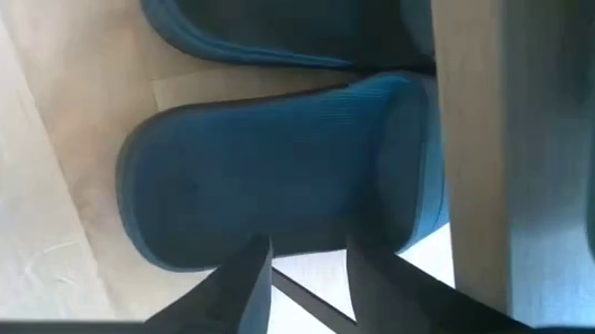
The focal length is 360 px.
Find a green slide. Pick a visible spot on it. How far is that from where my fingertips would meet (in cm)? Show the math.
Where the fingertips would meet: pixel (310, 261), depth ≈ 10.9 cm
Green slide: pixel (275, 189), depth ≈ 17.7 cm
Ahead = object depth − fingertip depth = 17.7 − 10.9 = 6.8 cm
Right of the fingertips ≈ -1.0 cm
Down from the fingertips ≈ -2.3 cm
Straight-line distance = √(ahead² + right² + down²) = √(6.8² + (-1.0)² + (-2.3)²) = 7.2 cm
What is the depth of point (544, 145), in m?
0.07
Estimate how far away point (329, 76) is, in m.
0.20
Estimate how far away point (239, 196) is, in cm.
16.9
